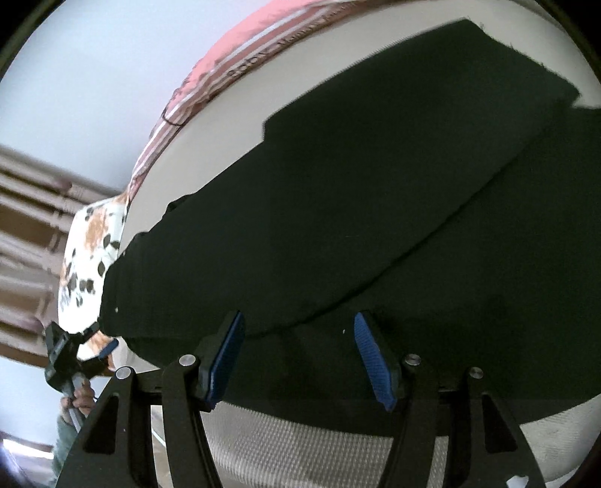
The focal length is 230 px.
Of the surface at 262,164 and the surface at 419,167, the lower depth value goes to the surface at 419,167.
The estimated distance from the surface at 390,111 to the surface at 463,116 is 5.4 cm.
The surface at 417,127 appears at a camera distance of 12.3 cm.
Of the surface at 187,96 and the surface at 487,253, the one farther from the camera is the surface at 187,96.
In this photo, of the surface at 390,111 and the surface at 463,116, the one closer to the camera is the surface at 463,116.
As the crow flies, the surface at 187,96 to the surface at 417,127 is 45.0 cm.
